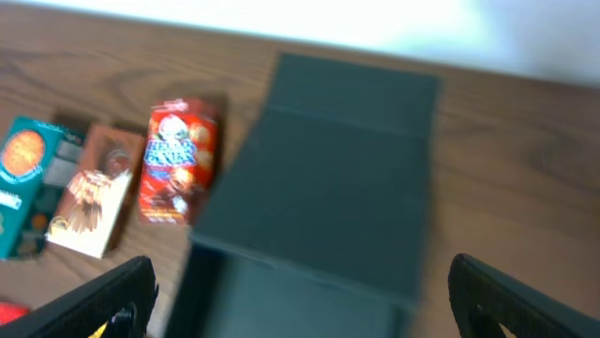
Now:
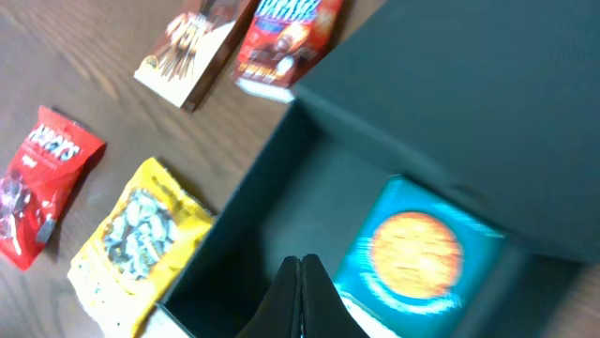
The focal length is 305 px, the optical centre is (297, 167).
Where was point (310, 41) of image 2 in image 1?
[197, 181]
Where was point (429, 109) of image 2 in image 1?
[292, 222]
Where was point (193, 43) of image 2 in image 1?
[96, 196]
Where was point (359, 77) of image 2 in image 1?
[237, 210]
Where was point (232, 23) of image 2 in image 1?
[128, 171]
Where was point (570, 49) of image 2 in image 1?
[380, 140]
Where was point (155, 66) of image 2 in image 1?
[64, 225]
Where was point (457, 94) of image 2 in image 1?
[311, 202]
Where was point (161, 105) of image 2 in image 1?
[80, 257]
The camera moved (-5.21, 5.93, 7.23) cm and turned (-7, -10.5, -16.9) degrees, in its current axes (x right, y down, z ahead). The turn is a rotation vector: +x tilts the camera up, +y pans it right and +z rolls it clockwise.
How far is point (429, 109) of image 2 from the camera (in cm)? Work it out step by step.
In image 1: (292, 222)
Lens distortion: small
Corrected for the turn = (292, 222) rotated by (7, 10.5, 16.9) degrees = (337, 189)
Parallax in x = 337 - 429 = -92 px
Pixels from centre = 337 - 297 = 40 px
Depth = (focal length × move right - pixels from centre × move ahead) / parallax = (305 × (-5.21) - 40 × 7.23) / (-92) = (-1589.05 - 289.2) / (-92) = -1878.25 / (-92) = 20.4 cm
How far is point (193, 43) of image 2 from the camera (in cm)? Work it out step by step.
In image 1: (96, 196)
Lens distortion: small
Corrected for the turn = (96, 196) rotated by (7, 10.5, 16.9) degrees = (172, 111)
Parallax in y = 111 - 43 = 68 px
Pixels from centre = 111 - 167 = -56 px
Depth = (focal length × move down - pixels from centre × move ahead) / parallax = (305 × 5.93 - (-56) × 7.23) / 68 = (1808.65 - (-404.88)) / 68 = 2213.53 / 68 = 32.6 cm
